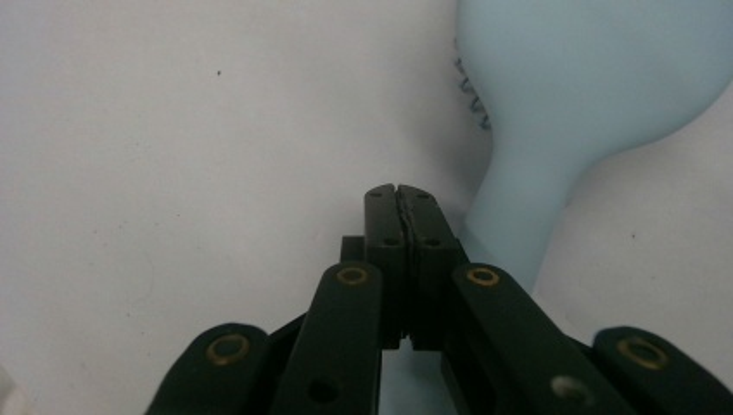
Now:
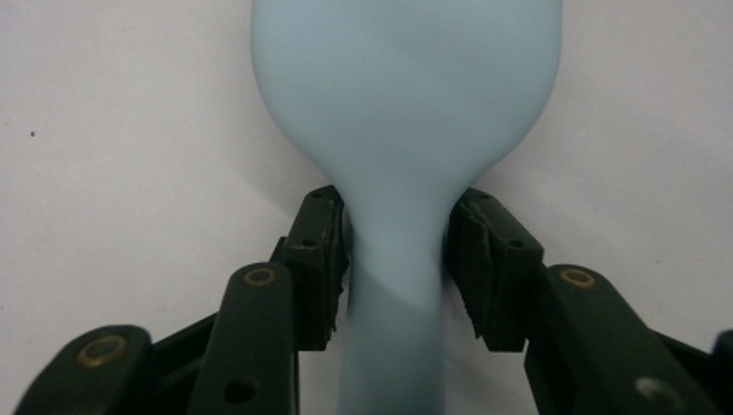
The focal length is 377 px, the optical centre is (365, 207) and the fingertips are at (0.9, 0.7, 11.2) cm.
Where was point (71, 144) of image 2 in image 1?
[250, 85]
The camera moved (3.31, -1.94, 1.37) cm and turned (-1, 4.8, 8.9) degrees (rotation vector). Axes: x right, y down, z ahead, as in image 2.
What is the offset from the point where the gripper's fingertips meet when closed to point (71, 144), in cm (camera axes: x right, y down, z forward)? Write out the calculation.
In image 1: (250, 85)
Lens distortion: small
With the camera's turn undone = (250, 85) rotated by (1, -4.8, -8.9) degrees = (195, 96)
Disparity in x = 195 − 71 = 124 px
Pixels from centre = 195 − 365 = -170 px
Depth = (focal length × move right − pixels from centre × move ahead) ÷ disparity = (377 × 3.31 − (-170) × 1.37) ÷ 124 = (1247.87 − (-232.9)) ÷ 124 = 1480.77 ÷ 124 = 11.9 cm
Right of the camera = (x − centre x) × depth ÷ focal length = (71 − 365) × 11.9 ÷ 377 = -9.3 cm
Down from the camera = (y − centre y) × depth ÷ focal length = (144 − 207) × 11.9 ÷ 377 = -2.0 cm
Offset = (right, down, depth) − fingertips = (-9.3, -2.0, 11.9) − (0.9, 0.7, 11.2) = (-10.2, -2.7, 0.7) cm
Would the fingertips close on that exact spot? no
